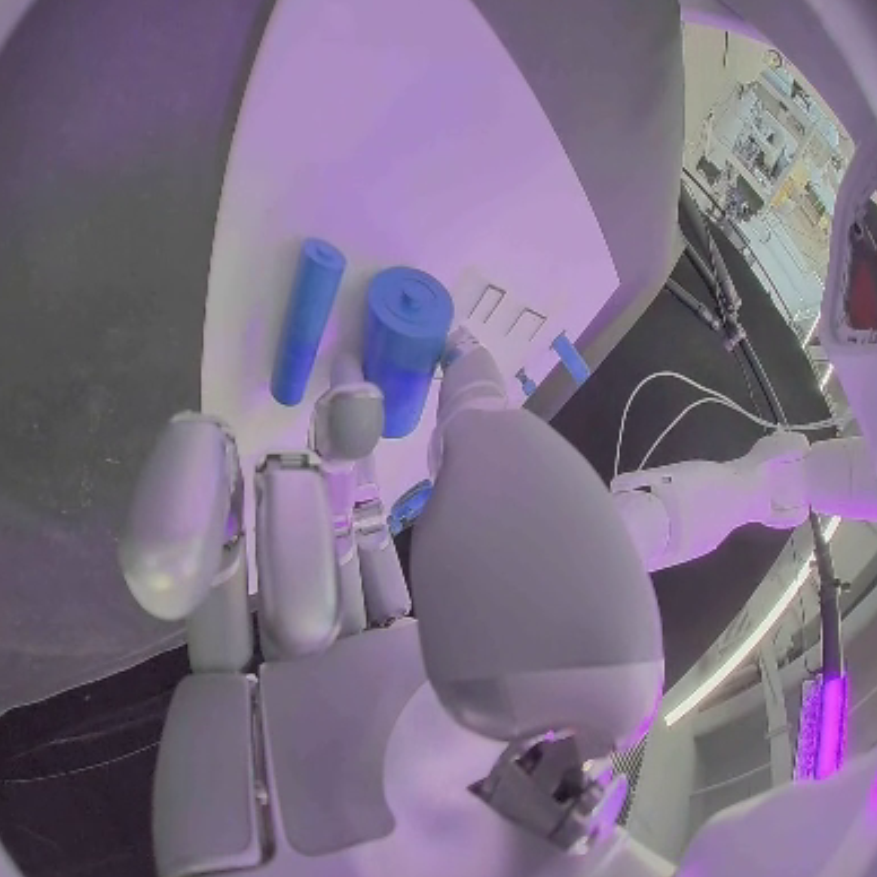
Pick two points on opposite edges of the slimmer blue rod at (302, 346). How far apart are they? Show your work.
Physical size ~ 5.0 cm
Endpoints: (289, 406), (326, 243)
Apparent size = sqrt((326 - 289)**2 + (406 - 243)**2) = 167 px
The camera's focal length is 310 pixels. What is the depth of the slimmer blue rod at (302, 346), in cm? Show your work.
Distance = focal length * physical size / apparent size = 310 * 5.0 / 167 = 9.3 cm
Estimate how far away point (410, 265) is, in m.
0.116
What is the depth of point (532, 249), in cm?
15.4
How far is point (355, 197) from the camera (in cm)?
8.3
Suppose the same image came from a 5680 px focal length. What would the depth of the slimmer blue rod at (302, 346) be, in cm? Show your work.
Distance = focal length * physical size / apparent size = 5680 * 5.0 / 167 = 170.1 cm
